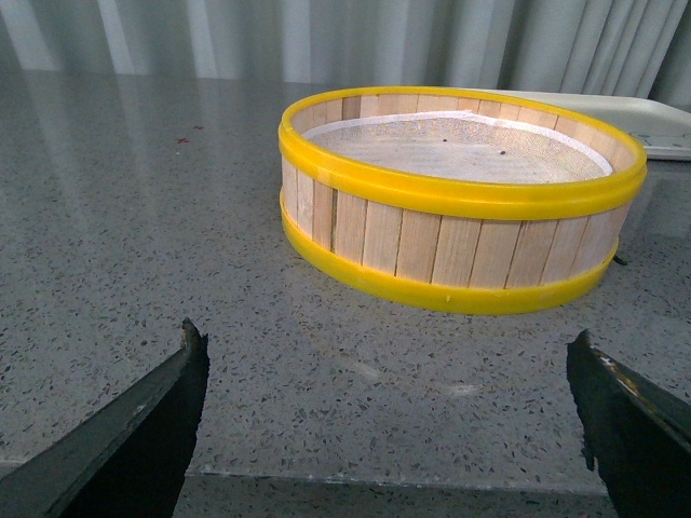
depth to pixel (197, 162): 37.3 centimetres.
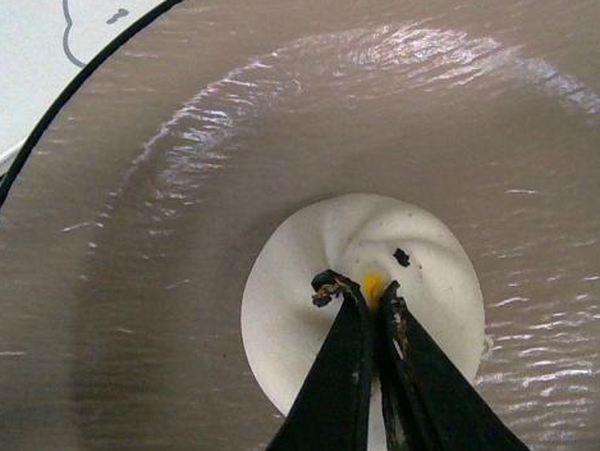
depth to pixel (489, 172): 14.1 centimetres.
